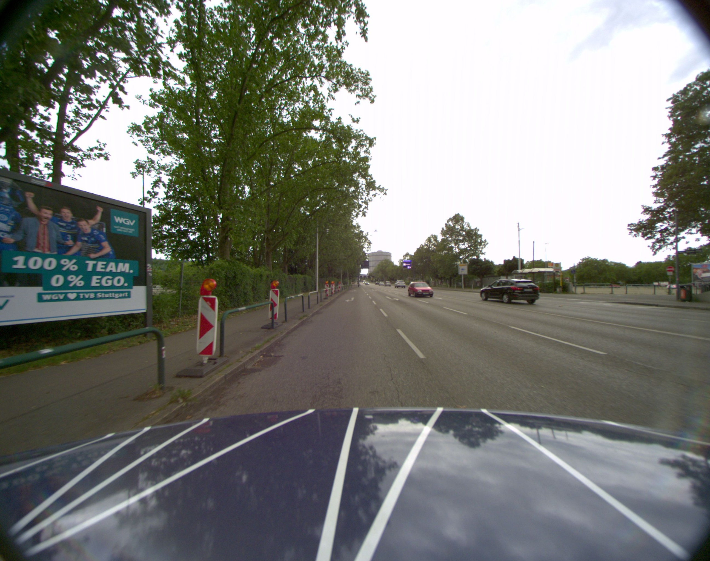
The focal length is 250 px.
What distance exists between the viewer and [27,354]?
16.6 ft

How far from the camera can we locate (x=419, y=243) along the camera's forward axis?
6761 centimetres

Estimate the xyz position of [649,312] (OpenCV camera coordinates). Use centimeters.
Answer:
(1363, 138, 1161)

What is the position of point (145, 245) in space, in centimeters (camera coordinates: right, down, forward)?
(-547, -99, 647)

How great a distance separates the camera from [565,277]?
2662 cm

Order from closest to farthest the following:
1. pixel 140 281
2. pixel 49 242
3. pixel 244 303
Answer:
pixel 49 242 < pixel 140 281 < pixel 244 303

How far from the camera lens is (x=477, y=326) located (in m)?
8.49

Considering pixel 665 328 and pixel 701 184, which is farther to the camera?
pixel 701 184

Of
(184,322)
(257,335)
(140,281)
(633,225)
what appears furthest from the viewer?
(633,225)

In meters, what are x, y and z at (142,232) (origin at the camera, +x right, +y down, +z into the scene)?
(-5.49, -1.29, 6.38)

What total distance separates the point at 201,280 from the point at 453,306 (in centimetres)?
1294

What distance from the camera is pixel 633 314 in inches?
440

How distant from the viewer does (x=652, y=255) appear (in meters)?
20.2

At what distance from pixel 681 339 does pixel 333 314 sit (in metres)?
11.6

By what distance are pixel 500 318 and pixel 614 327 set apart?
320 centimetres

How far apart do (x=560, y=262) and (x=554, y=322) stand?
22.7 metres

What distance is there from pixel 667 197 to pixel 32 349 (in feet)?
104

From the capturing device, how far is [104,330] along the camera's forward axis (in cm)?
635

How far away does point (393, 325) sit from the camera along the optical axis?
902 centimetres

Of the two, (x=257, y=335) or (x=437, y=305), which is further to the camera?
(x=437, y=305)

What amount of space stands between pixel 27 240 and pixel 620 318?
57.3 ft

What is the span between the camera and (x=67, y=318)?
5.08m

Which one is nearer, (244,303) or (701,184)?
(244,303)
